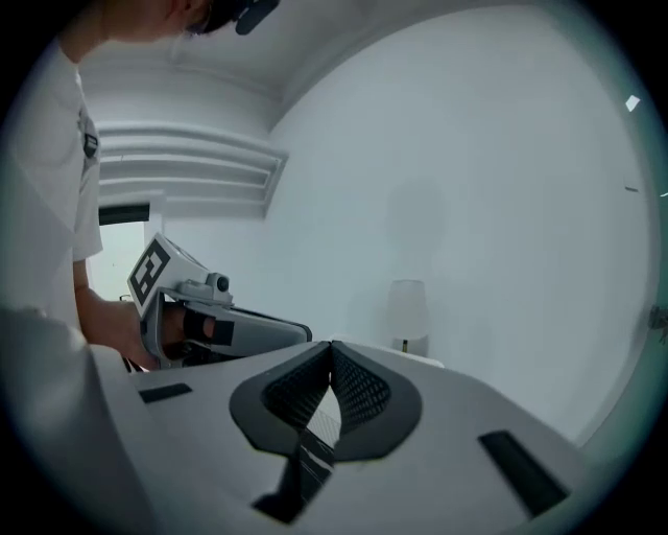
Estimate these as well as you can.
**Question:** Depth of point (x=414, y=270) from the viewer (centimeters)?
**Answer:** 61.0 centimeters

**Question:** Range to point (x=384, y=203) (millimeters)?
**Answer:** 662 millimeters

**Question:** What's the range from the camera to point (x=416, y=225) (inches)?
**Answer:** 23.0 inches

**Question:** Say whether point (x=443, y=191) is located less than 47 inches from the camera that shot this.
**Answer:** yes

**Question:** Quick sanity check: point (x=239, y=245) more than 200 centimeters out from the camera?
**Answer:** no

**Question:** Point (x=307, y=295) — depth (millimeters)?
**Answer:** 1089 millimeters

